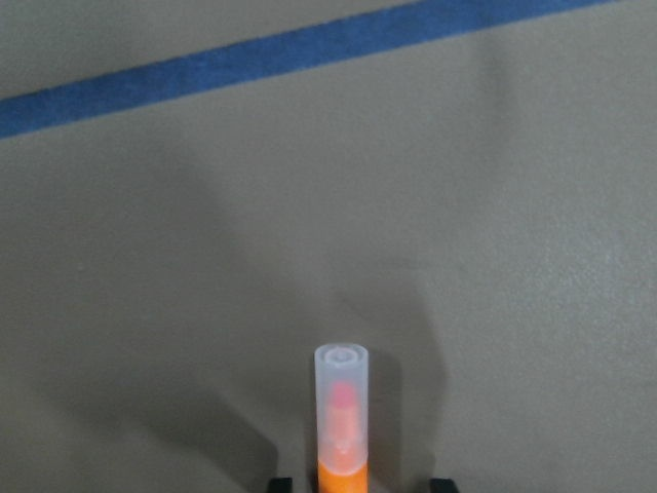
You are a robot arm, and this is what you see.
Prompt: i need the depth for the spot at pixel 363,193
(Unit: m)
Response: Somewhere near 0.135 metres.

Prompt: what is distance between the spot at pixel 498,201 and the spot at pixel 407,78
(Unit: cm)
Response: Somewhere around 4.2 centimetres.

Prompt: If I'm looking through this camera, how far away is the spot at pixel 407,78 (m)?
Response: Roughly 0.127 metres from the viewpoint.

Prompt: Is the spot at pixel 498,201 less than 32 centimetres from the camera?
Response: Yes.

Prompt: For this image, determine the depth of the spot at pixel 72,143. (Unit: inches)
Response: I'd estimate 5.3 inches.

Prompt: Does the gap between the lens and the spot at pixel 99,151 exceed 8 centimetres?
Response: Yes.

